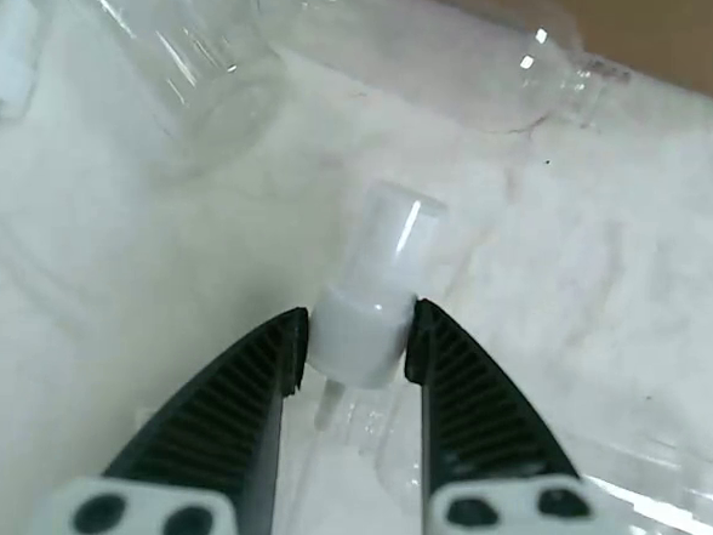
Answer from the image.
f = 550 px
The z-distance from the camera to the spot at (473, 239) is 17.5 cm.
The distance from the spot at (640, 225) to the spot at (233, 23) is 15.5 cm.
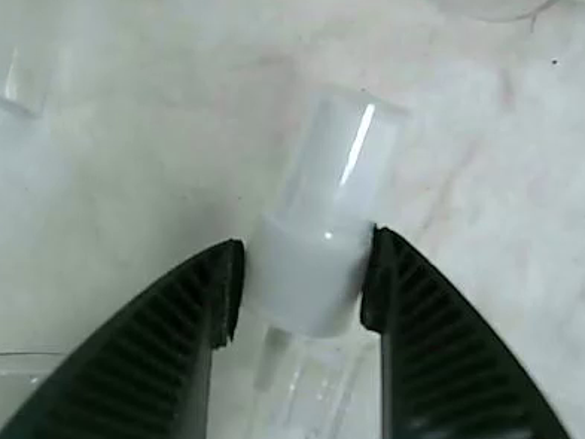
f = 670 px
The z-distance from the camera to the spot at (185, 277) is 12.7 cm.
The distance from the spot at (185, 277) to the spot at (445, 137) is 7.7 cm.
